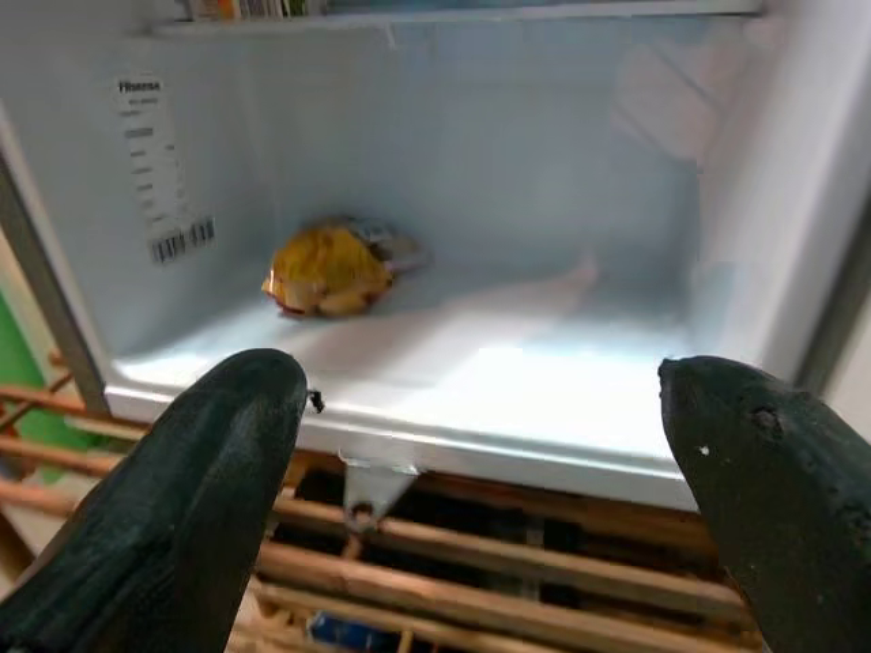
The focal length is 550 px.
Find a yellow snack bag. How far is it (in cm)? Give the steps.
Pixel: (331, 270)
Edges: (303, 229), (374, 303)
Size in the image = sqrt((374 - 303)**2 + (303 - 229)**2) = 103 px
True size ~ 7.7 cm
Distance = focal length * true size / size in the image = 550 * 7.7 / 103 = 41.1 cm
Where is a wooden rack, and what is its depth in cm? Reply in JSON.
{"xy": [490, 543], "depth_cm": 27.5}
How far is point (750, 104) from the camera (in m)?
0.262
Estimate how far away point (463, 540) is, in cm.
27.7
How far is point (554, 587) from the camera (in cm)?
26.4
